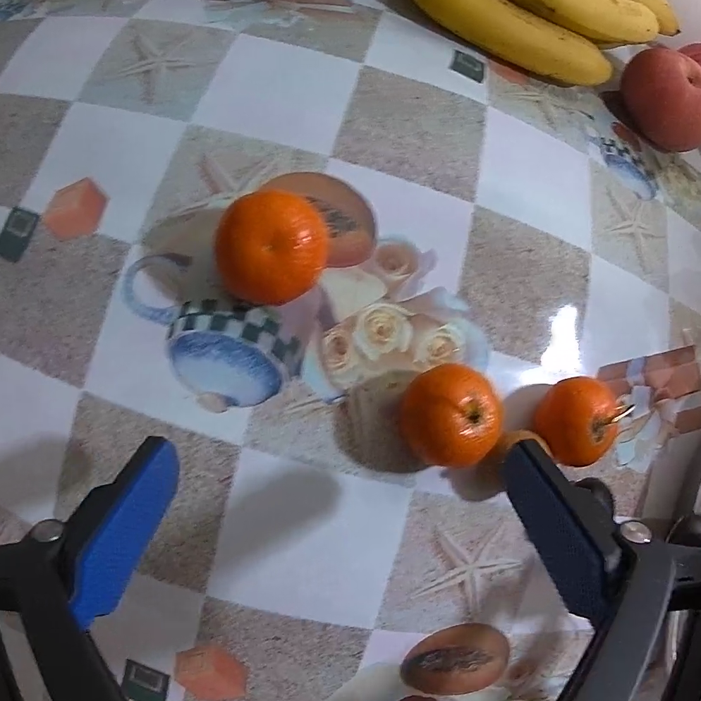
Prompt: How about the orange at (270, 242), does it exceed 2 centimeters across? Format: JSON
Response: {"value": true}

